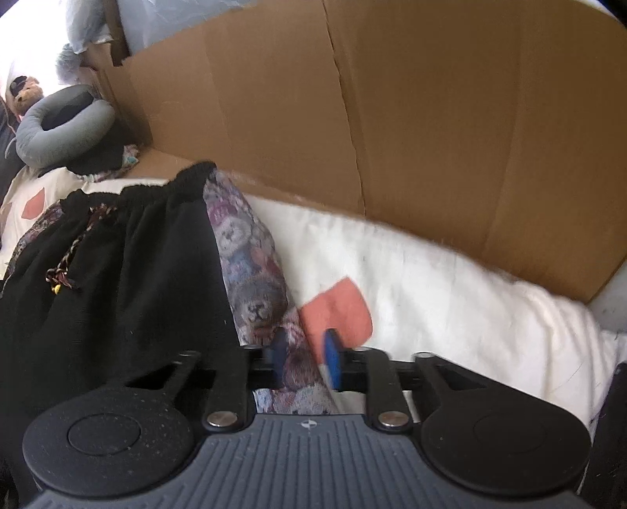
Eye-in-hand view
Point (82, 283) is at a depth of 202 millimeters.
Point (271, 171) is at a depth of 317 millimeters.
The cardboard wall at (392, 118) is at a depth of 172 millimeters.
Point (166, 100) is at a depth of 373 millimeters.
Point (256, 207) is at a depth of 273 millimeters.
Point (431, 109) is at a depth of 148 millimeters.
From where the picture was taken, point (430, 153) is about 174 millimeters away.
